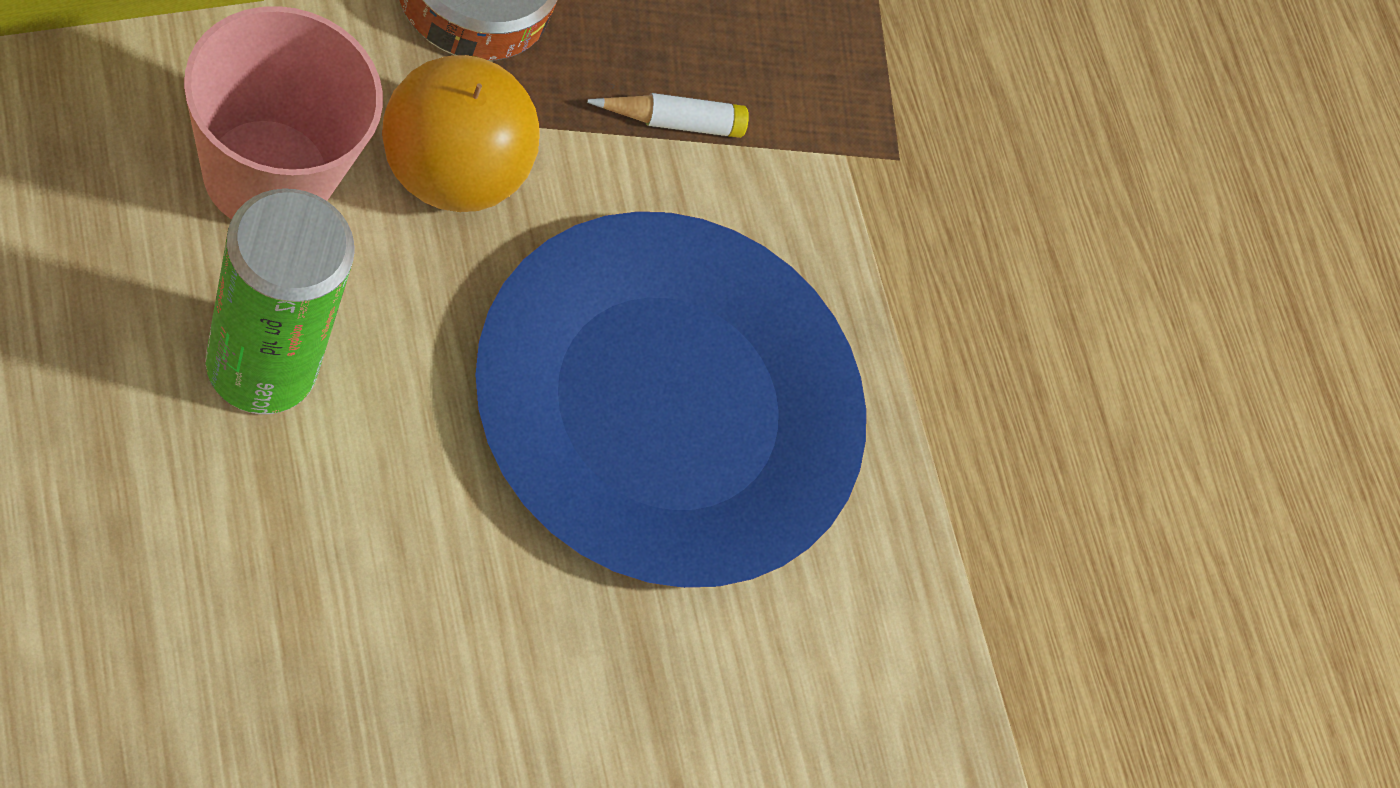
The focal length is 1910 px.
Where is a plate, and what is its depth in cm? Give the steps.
Location: (671, 399)
Edge pixels: (528, 256), (814, 542)
Size in pixels = √((814 - 528)² + (542 - 256)²) = 404 px
Actual size ≈ 20.4 cm
Depth = focal length × actual size / size in pixels = 1910 × 20.4 / 404 = 96.4 cm
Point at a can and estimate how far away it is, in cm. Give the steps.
Location: (277, 299)
Edge pixels: (217, 291), (336, 312)
Size in pixels = √((336 - 217)² + (312 - 291)²) = 121 px
Actual size ≈ 5.1 cm
Depth = focal length × actual size / size in pixels = 1910 × 5.1 / 121 = 80.5 cm
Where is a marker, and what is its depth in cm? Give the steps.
Location: (681, 113)
Edge pixels: (587, 101), (747, 122)
Size in pixels = √((747 - 587)² + (122 - 101)²) = 161 px
Actual size ≈ 8.8 cm
Depth = focal length × actual size / size in pixels = 1910 × 8.8 / 161 = 104.4 cm
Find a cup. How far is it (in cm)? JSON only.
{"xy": [279, 104], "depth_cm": 95.7}
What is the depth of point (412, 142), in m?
0.928
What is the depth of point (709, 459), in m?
0.968
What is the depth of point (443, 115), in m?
0.923
